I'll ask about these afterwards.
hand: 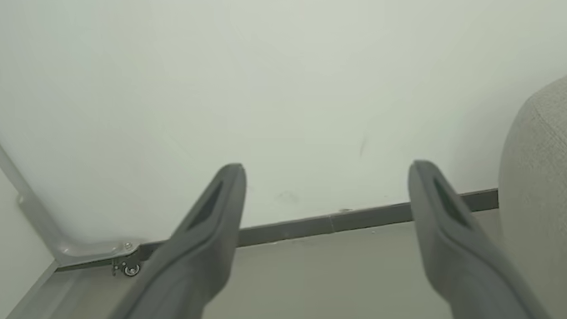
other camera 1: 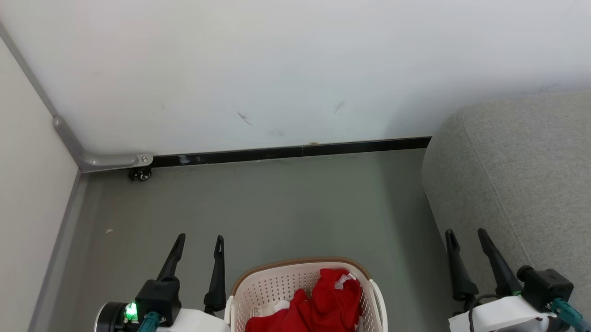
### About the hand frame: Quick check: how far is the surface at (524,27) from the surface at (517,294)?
68.8 cm

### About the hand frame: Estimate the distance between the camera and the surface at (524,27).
62.8 cm

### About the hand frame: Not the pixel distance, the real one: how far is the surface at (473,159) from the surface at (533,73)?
17.7 cm

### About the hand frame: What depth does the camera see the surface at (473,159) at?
75.8 cm

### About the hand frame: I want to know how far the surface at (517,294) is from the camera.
6.7 cm

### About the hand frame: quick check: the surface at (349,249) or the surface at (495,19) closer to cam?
the surface at (495,19)

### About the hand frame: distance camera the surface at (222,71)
75.4 cm

